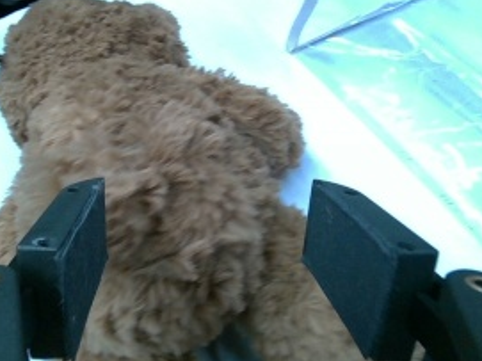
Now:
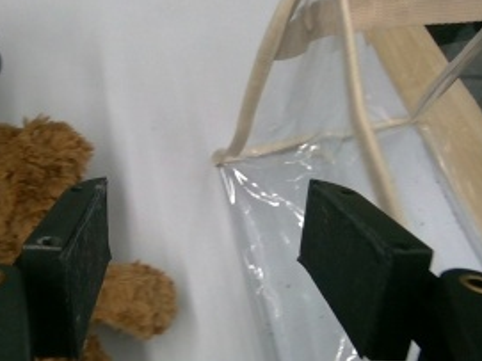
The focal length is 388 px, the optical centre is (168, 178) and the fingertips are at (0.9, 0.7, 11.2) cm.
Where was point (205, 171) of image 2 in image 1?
[282, 56]
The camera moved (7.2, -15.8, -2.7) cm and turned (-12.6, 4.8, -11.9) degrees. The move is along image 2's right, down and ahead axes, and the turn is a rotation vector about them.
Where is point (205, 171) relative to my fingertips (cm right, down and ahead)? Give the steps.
Match in image 1: (282, 56)
Lens distortion: small
With the camera's turn undone = (282, 56) rotated by (12.6, -4.8, 11.9) degrees = (290, -15)
Parallax in y = -15 - 171 = -186 px
Pixels from centre = -15 - 178 = -193 px
Depth = (focal length × move down - pixels from centre × move ahead) / parallax = (388 × (-15.8) - (-193) × (-2.7)) / (-186) = (-6130.4 - 521.1) / (-186) = -6651.5 / (-186) = 35.8 cm
Right of the camera = (x - centre x) × depth / focal length = (205 - 168) × 35.8 / 388 = 3.4 cm
Down from the camera = (y - centre y) × depth / focal length = (171 - 178) × 35.8 / 388 = -0.6 cm
Offset = (right, down, depth) - fingertips = (3.4, -0.6, 35.8) - (0.9, 0.7, 11.2) = (2.5, -1.3, 24.6) cm
If I closed now, would that point be between the fingertips? no
